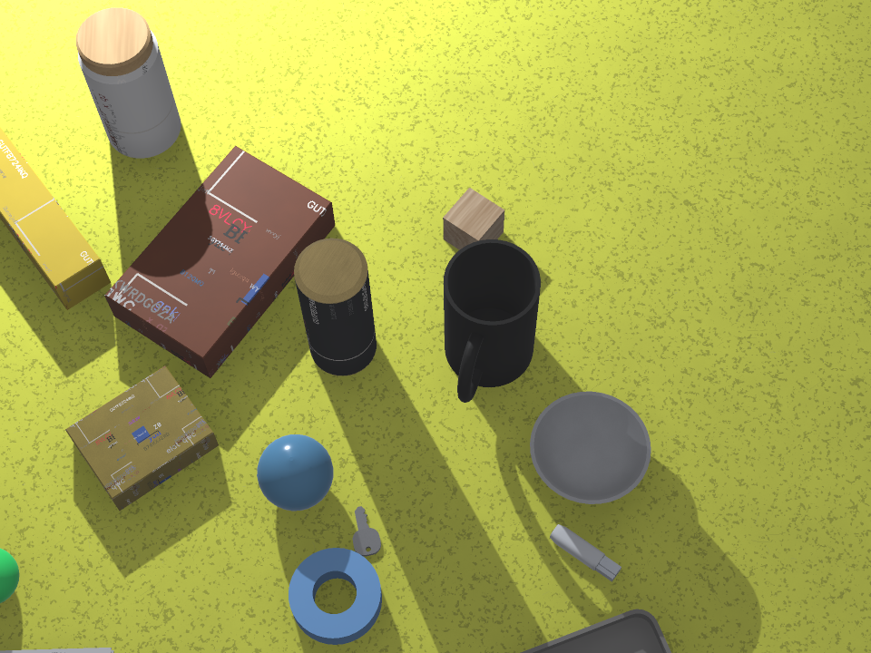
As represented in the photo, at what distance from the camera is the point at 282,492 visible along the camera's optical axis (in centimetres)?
104.9

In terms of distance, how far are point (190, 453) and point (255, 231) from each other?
0.615 ft

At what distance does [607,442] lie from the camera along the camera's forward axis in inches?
43.60

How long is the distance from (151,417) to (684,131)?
0.51 meters

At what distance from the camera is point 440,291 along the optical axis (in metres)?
1.17

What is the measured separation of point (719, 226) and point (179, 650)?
549 mm

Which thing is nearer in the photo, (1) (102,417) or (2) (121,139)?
(1) (102,417)

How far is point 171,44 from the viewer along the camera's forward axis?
128.5cm

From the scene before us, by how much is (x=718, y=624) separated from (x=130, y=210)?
0.58m

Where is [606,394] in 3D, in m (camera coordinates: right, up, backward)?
(0.131, -0.052, -1.100)

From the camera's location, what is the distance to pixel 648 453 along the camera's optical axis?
1079mm

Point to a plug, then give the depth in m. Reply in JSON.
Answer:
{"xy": [584, 551], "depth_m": 1.060}

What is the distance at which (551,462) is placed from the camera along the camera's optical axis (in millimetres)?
1098

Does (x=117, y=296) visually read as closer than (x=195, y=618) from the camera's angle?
No

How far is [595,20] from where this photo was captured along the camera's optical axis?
4.234 ft

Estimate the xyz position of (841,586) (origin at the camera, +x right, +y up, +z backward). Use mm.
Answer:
(298, -191, -1059)

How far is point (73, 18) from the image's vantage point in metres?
1.30

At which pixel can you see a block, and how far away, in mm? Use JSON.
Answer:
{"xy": [473, 220], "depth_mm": 1159}

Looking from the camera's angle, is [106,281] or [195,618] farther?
[106,281]
